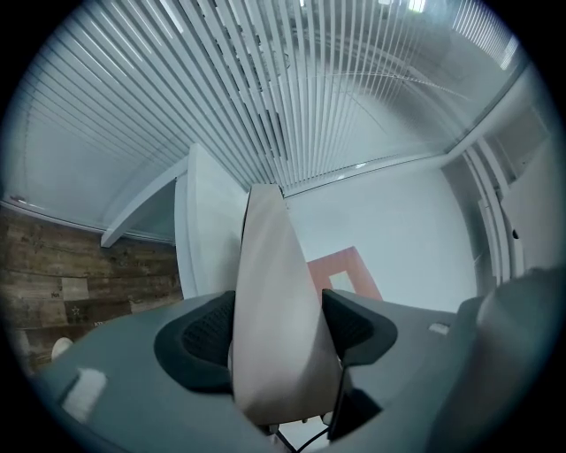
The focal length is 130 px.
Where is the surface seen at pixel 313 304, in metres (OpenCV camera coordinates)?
(0.025, 0.067, 0.101)

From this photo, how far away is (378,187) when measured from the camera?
94.3 cm

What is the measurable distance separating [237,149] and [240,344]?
17.65 inches

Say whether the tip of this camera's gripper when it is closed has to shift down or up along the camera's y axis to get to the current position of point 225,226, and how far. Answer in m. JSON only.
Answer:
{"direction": "up", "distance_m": 0.048}

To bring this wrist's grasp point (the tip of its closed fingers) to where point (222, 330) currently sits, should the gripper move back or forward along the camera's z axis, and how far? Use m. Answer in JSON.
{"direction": "back", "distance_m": 0.030}

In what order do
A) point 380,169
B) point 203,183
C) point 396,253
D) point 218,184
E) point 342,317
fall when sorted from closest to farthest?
point 342,317, point 203,183, point 218,184, point 380,169, point 396,253

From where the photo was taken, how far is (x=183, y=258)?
0.20m

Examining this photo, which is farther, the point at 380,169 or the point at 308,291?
the point at 380,169

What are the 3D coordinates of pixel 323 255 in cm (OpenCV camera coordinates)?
(28.2, 22.0, 92.7)

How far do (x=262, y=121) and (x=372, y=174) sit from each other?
0.75 meters

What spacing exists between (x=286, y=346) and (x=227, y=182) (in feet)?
1.38

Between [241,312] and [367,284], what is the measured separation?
367mm

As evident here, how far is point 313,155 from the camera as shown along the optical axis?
0.51 m

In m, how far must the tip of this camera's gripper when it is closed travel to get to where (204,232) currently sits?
0.19

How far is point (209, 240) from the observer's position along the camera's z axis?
0.22 meters

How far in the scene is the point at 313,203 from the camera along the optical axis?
1000 millimetres

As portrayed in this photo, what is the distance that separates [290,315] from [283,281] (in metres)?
0.03

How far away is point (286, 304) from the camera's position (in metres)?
0.10

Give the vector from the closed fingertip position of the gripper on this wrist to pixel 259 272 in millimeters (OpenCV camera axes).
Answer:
(-30, -9, 7)

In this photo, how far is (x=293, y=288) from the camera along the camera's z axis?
0.357ft

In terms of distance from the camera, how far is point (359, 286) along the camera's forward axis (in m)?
0.33

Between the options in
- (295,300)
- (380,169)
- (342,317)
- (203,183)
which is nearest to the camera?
(342,317)

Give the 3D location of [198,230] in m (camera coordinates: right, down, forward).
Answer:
(-0.145, 0.010, 0.204)

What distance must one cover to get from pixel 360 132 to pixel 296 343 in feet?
2.11

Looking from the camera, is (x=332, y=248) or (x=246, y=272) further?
(x=332, y=248)

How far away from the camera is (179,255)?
0.21m
